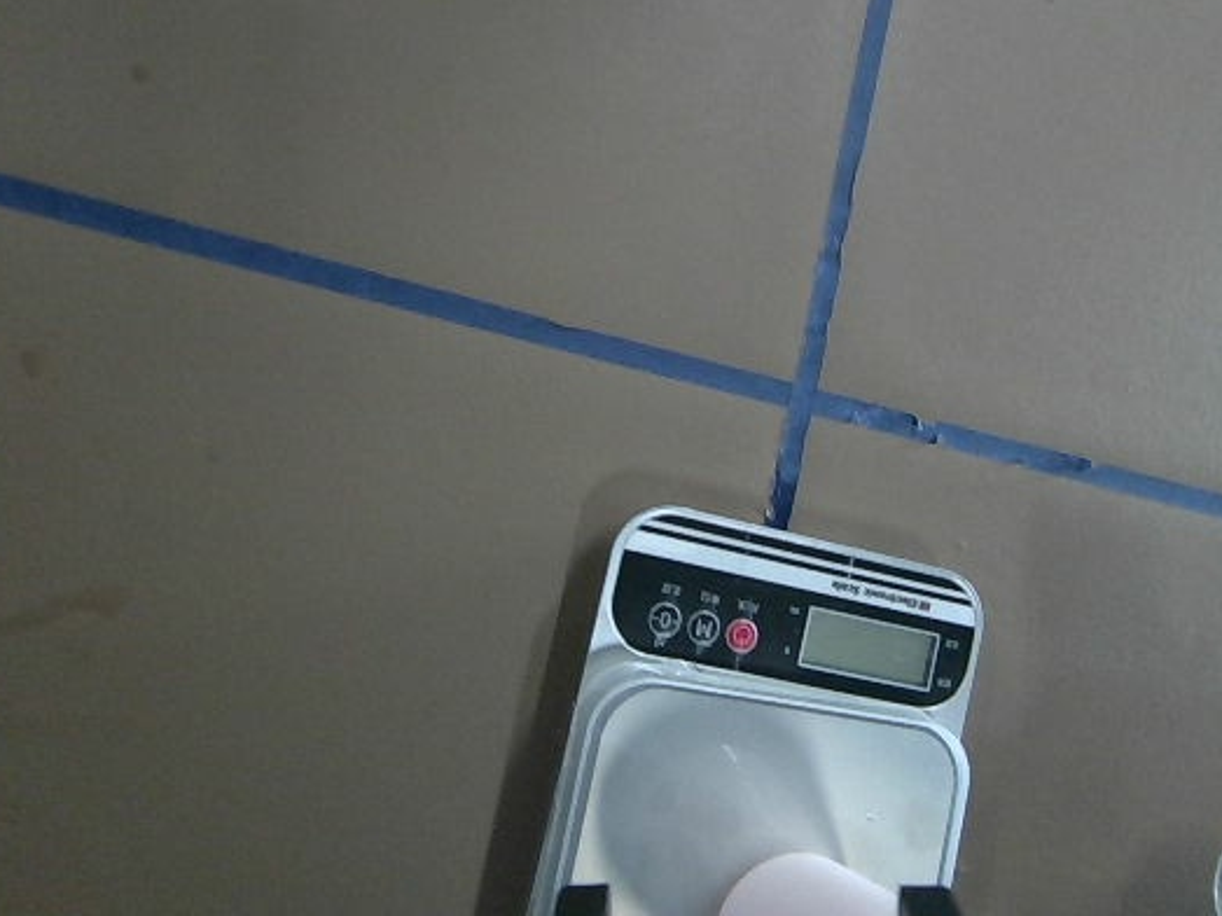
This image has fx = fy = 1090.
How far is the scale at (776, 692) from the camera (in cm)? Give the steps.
True span ≈ 14.7 cm
Opposite edges: (575, 704), (966, 794)
Span in the image = √((966 − 575)² + (794 − 704)²) = 401 px
Distance from the camera = focal length × true span / span in the image = 1090 × 14.7 / 401 = 40.0 cm
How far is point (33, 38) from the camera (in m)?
0.346
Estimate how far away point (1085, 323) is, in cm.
45.6
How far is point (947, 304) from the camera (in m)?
0.438
